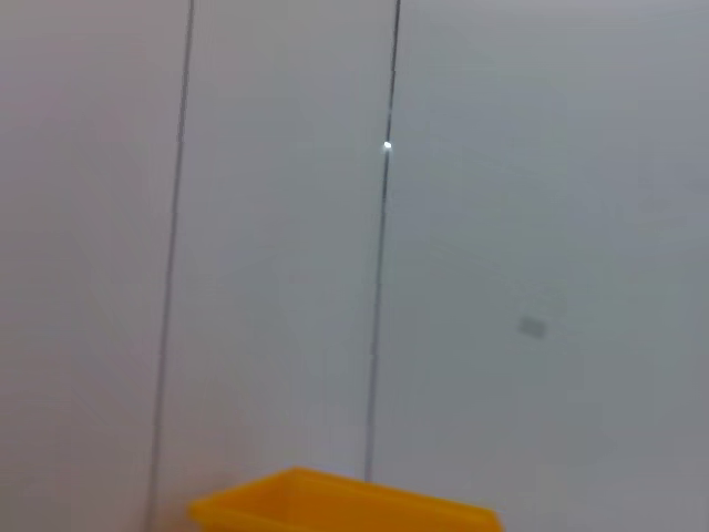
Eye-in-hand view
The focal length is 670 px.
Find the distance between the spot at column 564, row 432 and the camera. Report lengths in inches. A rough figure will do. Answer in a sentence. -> From the viewpoint of this photo, the spot at column 564, row 432 is 31 inches away.
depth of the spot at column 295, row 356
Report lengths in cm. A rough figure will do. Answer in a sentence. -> Relative to the camera, the spot at column 295, row 356 sits at a depth of 70 centimeters.
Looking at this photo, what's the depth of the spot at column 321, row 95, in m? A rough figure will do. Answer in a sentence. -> The estimated depth of the spot at column 321, row 95 from the camera is 0.75 meters.
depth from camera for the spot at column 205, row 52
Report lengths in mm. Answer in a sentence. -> The spot at column 205, row 52 sits 560 millimeters from the camera.
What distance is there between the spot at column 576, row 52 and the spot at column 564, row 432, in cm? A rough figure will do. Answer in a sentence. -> The spot at column 576, row 52 and the spot at column 564, row 432 sit about 45 centimeters from each other.
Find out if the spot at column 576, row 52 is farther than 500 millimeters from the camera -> yes
